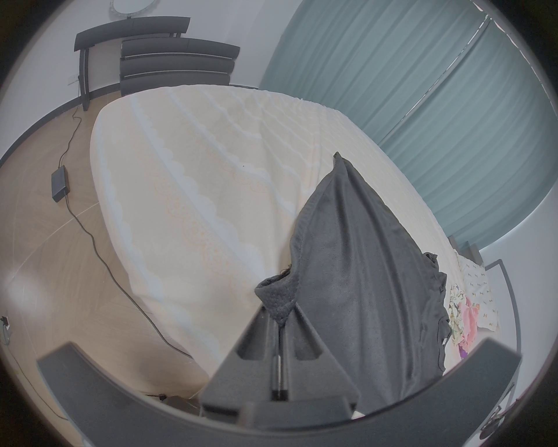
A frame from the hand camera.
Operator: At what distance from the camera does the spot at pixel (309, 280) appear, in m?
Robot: Approx. 0.151 metres
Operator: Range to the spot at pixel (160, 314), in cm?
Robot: Approx. 8.8 centimetres
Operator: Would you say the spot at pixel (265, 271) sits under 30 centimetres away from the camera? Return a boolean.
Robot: True
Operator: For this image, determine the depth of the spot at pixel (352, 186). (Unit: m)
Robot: Approx. 0.304 metres
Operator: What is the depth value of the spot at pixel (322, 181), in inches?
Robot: Approx. 10.2 inches
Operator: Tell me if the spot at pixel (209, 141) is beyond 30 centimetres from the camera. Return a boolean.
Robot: False
